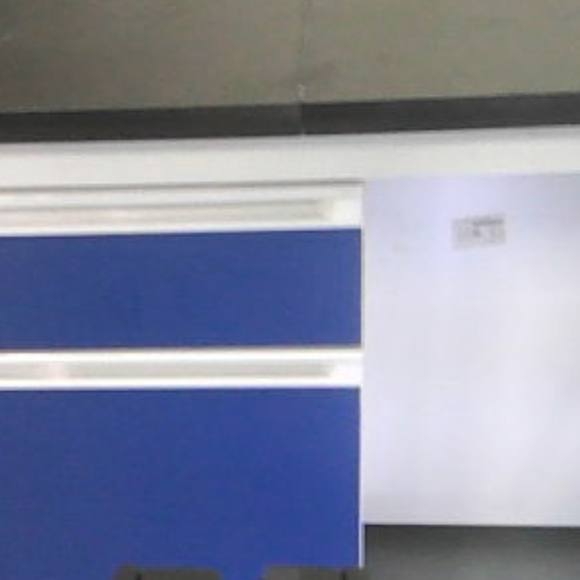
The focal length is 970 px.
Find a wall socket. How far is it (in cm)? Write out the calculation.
Location: (474, 229)
Edge pixels: (452, 234), (503, 228)
Size in pixels = sqrt((503 - 452)**2 + (234 - 228)**2) = 51 px
Real size ~ 5.8 cm
Distance = focal length * real size / size in pixels = 970 * 5.8 / 51 = 110.3 cm
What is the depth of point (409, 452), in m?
1.325
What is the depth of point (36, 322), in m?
0.803
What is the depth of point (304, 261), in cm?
74.6
